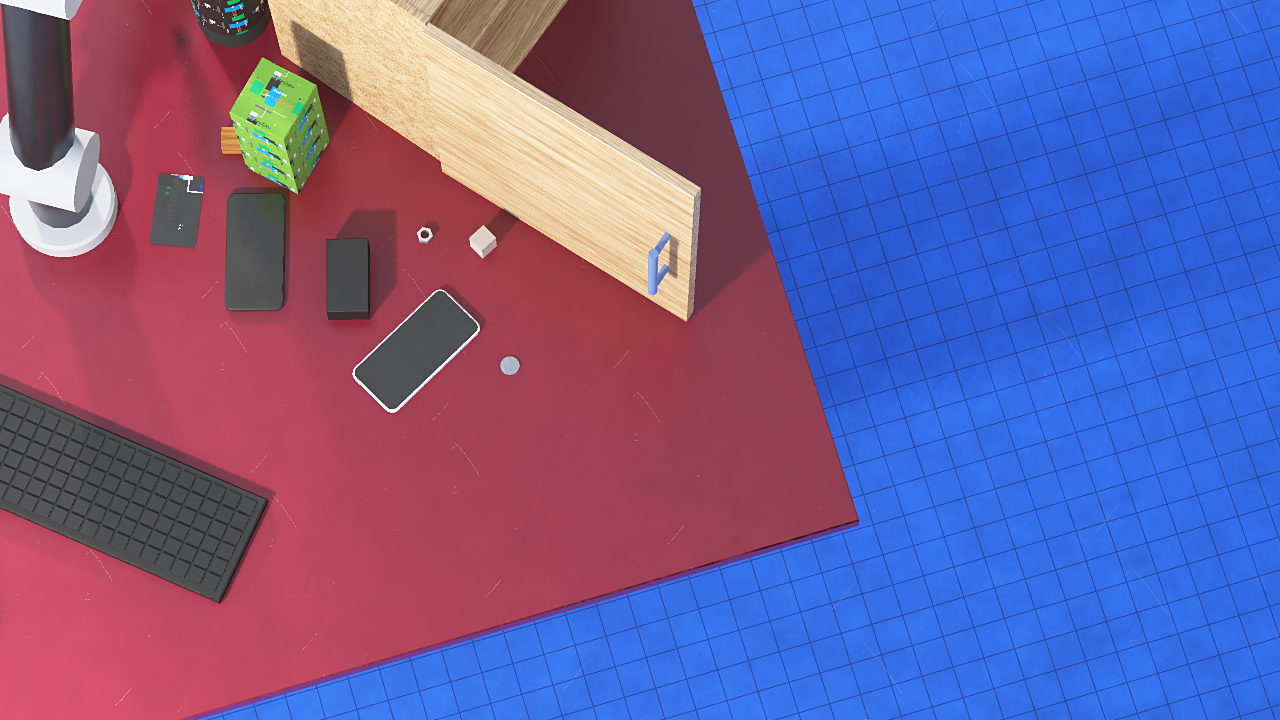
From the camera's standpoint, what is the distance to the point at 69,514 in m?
4.275

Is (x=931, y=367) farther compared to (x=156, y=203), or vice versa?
(x=931, y=367)

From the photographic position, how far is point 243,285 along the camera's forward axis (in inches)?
171.34

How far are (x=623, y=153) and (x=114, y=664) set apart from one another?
0.869 metres

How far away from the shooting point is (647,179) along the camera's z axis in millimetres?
3929

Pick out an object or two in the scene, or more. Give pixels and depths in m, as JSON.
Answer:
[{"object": "card", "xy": [177, 210], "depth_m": 4.383}, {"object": "coin", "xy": [509, 365], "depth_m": 4.335}]

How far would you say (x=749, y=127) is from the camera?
5267mm

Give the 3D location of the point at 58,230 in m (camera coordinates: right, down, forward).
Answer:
(-0.668, -0.149, 4.340)

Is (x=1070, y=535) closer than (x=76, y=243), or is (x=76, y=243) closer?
(x=76, y=243)

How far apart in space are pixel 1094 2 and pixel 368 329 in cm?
143.8

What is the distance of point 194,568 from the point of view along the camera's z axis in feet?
13.965

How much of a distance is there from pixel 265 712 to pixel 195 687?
0.819 meters

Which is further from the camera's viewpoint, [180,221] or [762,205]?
[762,205]

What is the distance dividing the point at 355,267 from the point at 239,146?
0.669ft

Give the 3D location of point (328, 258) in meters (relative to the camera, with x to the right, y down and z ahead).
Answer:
(-0.357, -0.116, 4.332)

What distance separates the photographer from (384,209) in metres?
4.385

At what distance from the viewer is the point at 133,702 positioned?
166.69 inches

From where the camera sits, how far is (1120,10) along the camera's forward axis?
5314mm
